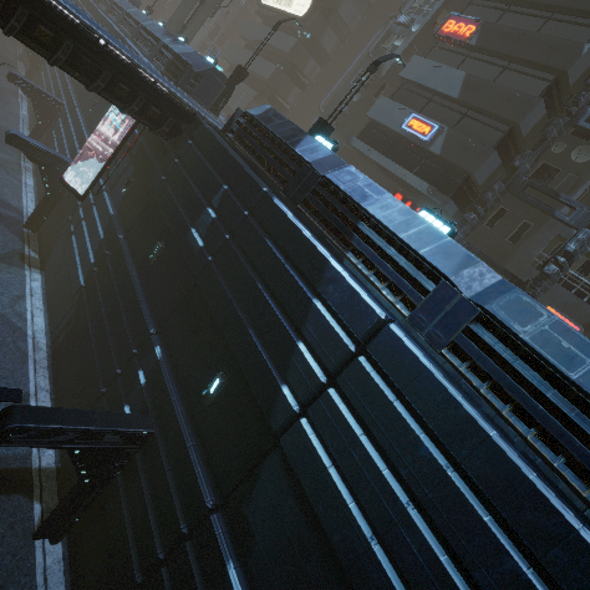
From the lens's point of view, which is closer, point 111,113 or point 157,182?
point 157,182

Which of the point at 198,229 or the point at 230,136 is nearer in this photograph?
the point at 198,229

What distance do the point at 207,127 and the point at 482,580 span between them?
15.7 metres

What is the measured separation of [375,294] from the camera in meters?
8.96

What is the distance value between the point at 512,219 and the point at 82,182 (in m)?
23.1

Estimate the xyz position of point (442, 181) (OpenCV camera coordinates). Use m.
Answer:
(7.57, -5.85, 19.54)

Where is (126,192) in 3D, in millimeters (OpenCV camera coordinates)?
(-7807, -4859, 18857)

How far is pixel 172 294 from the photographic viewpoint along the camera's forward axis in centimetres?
1375

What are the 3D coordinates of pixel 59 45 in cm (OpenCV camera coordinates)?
(-774, -827, 1313)

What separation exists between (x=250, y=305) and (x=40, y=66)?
157ft

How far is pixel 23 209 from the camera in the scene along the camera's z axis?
25.5 m

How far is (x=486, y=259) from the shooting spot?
17.8m

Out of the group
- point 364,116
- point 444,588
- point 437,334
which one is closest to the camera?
point 444,588

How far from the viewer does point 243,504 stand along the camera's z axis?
9.32m

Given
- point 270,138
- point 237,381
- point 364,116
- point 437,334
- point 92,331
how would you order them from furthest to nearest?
point 364,116 → point 92,331 → point 270,138 → point 237,381 → point 437,334

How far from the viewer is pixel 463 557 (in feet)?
20.2

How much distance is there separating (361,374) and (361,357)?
1.12ft

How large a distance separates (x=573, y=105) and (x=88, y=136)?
2718 cm

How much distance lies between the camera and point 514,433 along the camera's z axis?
651 centimetres

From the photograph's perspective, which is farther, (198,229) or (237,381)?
(198,229)

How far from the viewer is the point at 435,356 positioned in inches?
303

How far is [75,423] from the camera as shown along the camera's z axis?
33.5 ft

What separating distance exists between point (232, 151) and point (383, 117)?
12.9 meters
